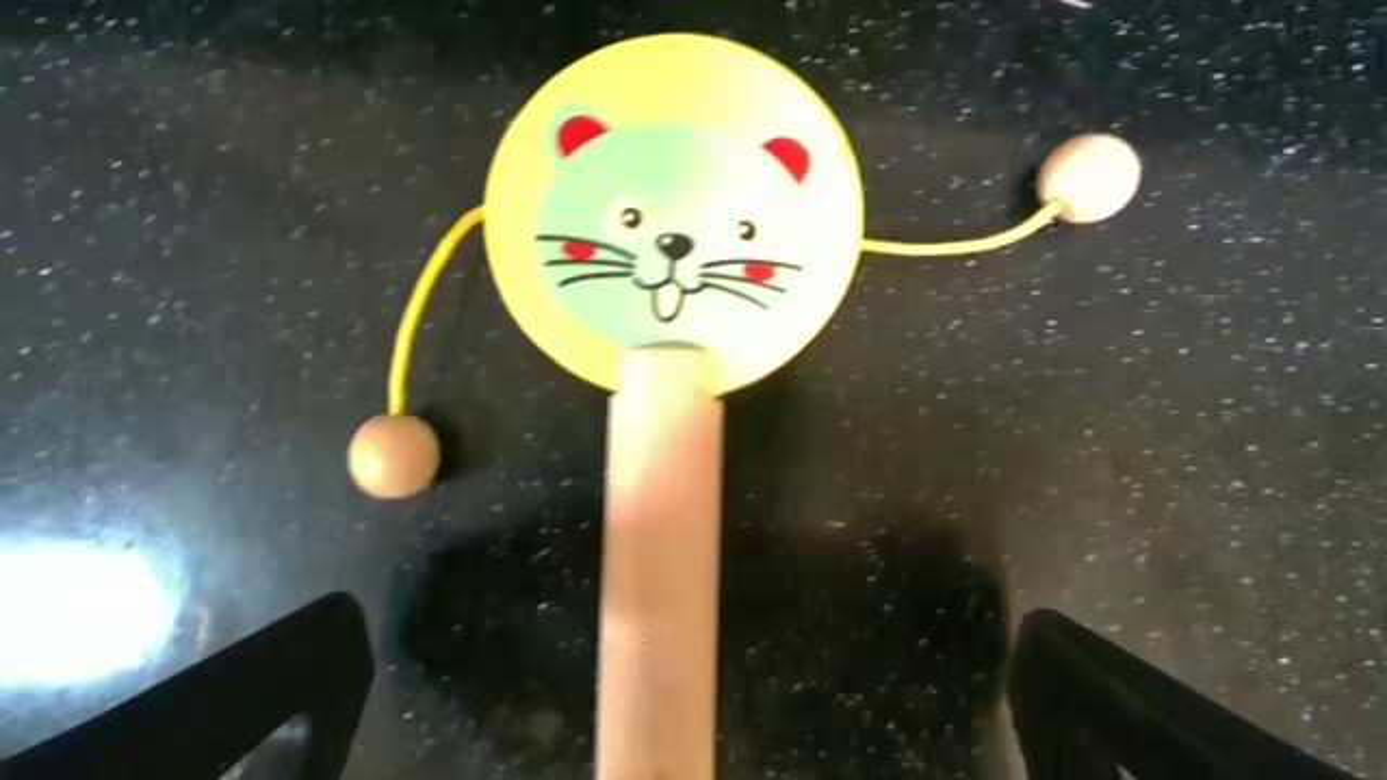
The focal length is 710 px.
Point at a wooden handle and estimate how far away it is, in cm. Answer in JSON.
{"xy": [657, 661], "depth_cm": 8.8}
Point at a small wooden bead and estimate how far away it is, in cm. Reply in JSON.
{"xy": [1091, 172], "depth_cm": 9.4}
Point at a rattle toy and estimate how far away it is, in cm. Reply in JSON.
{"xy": [677, 241], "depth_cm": 9.3}
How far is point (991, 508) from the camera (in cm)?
10.3
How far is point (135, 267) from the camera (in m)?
0.104
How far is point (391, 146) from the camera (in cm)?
10.4
